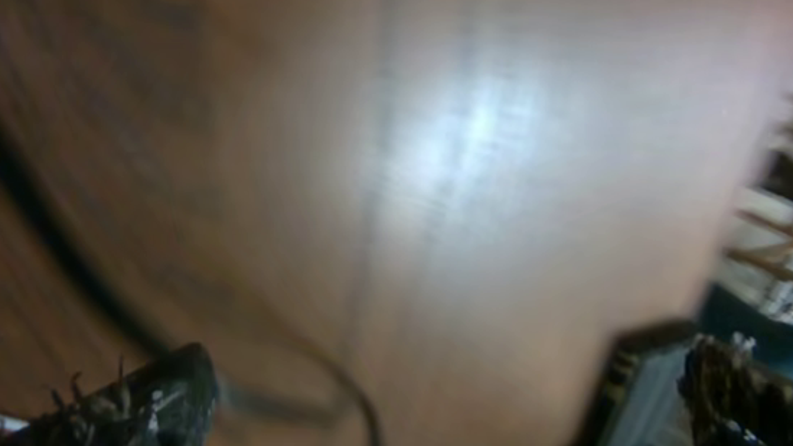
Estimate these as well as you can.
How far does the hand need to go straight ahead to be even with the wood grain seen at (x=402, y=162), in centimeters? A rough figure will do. 9 centimeters
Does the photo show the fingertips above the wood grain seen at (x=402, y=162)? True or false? False
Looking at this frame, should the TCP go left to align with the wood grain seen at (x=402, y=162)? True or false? True
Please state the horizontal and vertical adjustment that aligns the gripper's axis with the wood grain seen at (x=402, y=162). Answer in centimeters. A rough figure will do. Left 1 centimeter, then up 2 centimeters
